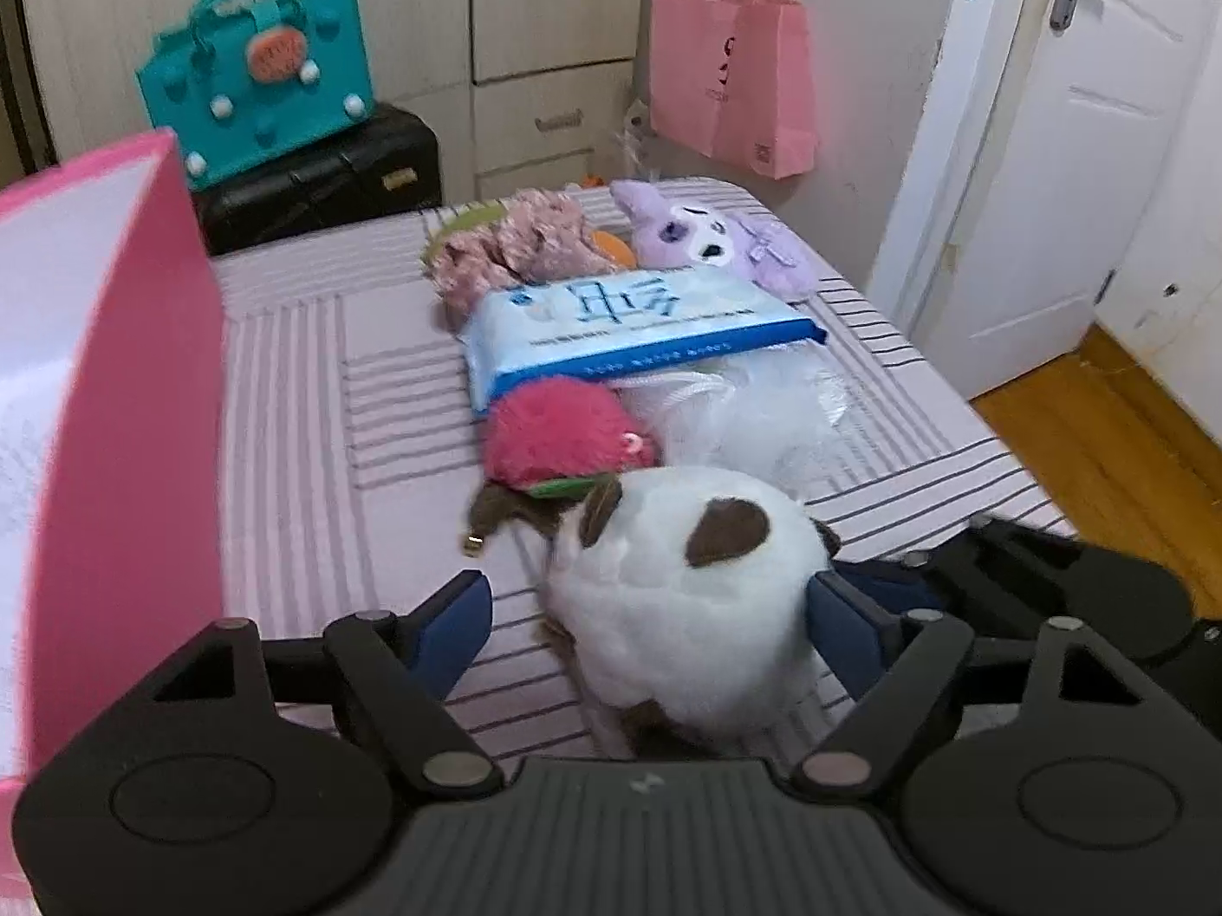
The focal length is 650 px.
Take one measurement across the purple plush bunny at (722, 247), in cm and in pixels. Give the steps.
Real size ≈ 10.4 cm
Endpoints: (632, 221), (818, 275)
Size in the image = √((818 − 632)² + (275 − 221)²) = 194 px
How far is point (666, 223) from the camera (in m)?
0.320
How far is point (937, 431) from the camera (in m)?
0.286
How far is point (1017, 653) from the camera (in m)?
0.081
